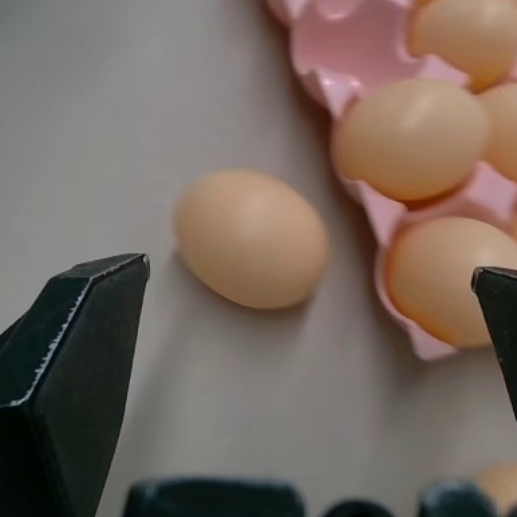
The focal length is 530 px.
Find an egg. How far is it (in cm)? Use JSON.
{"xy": [251, 239], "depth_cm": 15.1}
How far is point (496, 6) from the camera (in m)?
0.198
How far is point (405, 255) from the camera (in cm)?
16.4
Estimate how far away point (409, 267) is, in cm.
16.2
